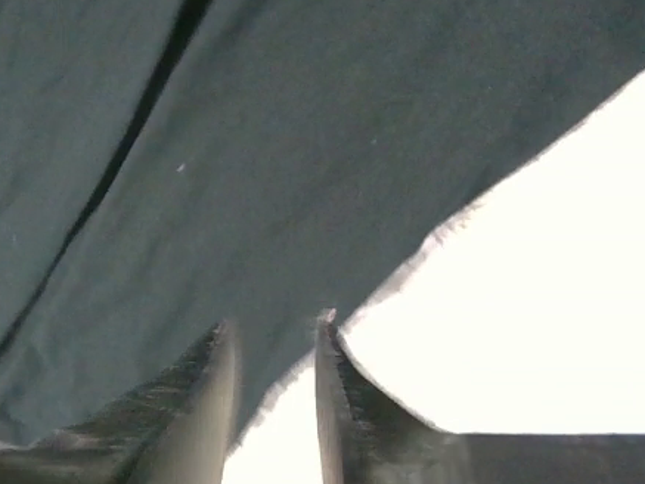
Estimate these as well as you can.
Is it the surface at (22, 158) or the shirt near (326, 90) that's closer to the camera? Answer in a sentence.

Checking the surface at (22, 158) against the shirt near (326, 90), the one with less depth is the shirt near (326, 90).

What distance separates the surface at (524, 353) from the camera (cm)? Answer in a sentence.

From the lens, the surface at (524, 353) is about 21.1 centimetres away.

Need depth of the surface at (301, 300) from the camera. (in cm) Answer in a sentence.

From the lens, the surface at (301, 300) is about 24.7 centimetres away.

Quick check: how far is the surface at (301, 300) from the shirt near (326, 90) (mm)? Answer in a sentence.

The segment joining the surface at (301, 300) and the shirt near (326, 90) has a length of 87 millimetres.

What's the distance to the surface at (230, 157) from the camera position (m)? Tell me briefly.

The surface at (230, 157) sits 0.242 metres from the camera.

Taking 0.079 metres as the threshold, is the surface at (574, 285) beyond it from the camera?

yes

